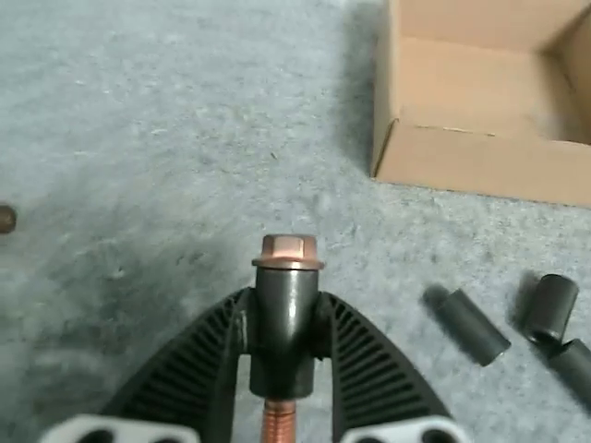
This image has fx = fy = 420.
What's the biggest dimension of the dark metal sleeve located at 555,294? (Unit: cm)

3.6 centimetres

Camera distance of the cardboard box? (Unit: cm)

29.1 centimetres

